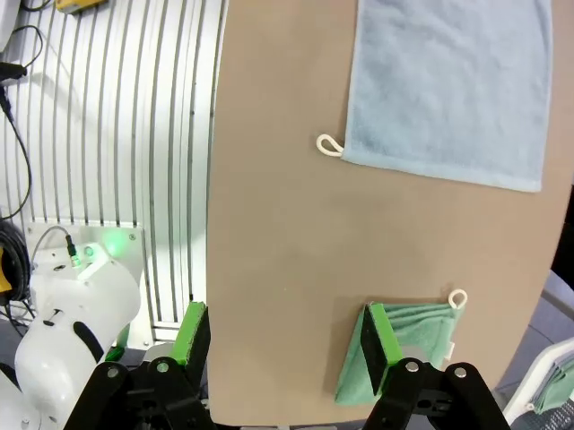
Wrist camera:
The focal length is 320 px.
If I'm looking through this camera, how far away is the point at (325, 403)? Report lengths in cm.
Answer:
About 46.8 centimeters.
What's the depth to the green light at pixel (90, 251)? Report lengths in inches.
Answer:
That's 17.8 inches.
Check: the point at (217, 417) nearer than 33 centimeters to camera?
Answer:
No.
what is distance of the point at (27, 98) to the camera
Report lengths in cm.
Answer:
Approximately 39.1 centimeters.
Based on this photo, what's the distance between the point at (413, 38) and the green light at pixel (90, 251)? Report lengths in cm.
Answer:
I'd say 54.8 centimeters.
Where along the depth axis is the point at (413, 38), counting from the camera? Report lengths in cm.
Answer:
32.1 centimeters from the camera.
